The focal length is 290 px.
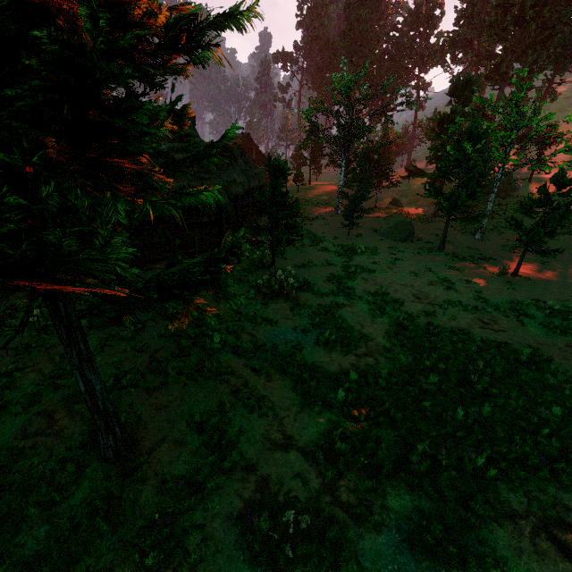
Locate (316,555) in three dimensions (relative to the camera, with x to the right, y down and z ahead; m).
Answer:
(0.48, 4.18, 4.44)

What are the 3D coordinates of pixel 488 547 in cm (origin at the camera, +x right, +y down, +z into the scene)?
(330, 426, 466)

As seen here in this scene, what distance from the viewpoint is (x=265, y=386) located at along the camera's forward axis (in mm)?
7605

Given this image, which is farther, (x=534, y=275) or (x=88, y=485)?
(x=534, y=275)

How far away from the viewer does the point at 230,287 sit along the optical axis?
564cm

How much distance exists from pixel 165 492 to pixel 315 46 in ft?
262

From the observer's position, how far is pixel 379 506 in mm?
5125

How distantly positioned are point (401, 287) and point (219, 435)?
12.8 metres

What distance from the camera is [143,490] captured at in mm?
5164

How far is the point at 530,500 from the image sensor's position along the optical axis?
17.3 ft

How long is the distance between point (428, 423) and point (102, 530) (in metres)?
7.18

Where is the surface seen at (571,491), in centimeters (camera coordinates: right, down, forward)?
(551, 396, 552)

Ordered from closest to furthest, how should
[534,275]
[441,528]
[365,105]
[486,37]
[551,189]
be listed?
[441,528] → [534,275] → [365,105] → [551,189] → [486,37]

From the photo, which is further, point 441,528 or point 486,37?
point 486,37

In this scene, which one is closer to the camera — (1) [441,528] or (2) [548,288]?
(1) [441,528]

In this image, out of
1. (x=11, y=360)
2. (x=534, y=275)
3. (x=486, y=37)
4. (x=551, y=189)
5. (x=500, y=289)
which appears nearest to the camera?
(x=11, y=360)

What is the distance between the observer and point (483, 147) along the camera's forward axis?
19.1 metres

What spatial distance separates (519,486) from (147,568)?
21.9 ft

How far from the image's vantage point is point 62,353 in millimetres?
8727

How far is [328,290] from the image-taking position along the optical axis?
1500 cm

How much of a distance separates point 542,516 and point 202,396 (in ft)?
23.2

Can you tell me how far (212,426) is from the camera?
6.32 m

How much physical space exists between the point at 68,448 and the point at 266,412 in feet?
13.7
